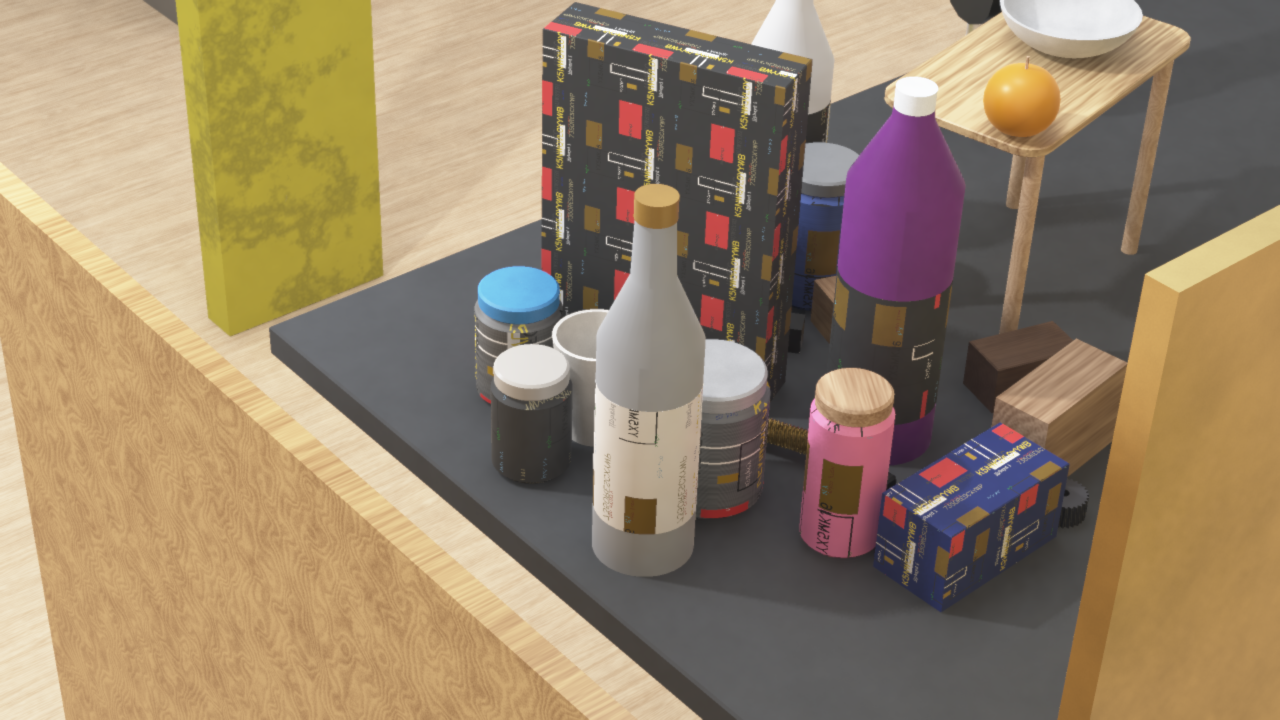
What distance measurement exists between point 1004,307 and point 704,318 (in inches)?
10.35

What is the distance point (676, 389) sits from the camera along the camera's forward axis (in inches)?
58.32

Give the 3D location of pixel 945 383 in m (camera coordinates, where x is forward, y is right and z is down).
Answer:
(1.784, 0.253, 0.019)

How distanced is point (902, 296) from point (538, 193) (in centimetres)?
190.8

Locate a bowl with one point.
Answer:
[1072,25]

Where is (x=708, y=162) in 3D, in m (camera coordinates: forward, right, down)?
(1.630, 0.052, -0.150)

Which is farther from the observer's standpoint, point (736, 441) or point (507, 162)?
point (507, 162)

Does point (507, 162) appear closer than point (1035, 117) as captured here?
No

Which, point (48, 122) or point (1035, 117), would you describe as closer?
point (1035, 117)

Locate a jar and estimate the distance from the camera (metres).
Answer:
(846,462), 1.538 metres

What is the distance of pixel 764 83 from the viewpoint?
157.2 centimetres

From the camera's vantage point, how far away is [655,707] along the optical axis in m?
2.513

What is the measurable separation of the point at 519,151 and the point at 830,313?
1820 mm

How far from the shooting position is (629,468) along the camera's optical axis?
1.518 metres

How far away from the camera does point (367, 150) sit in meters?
3.105

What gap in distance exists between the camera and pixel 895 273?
1.587m

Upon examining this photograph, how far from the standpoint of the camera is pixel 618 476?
152.6cm

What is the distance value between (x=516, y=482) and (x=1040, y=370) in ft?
1.362

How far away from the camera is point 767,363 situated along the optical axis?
5.628 ft
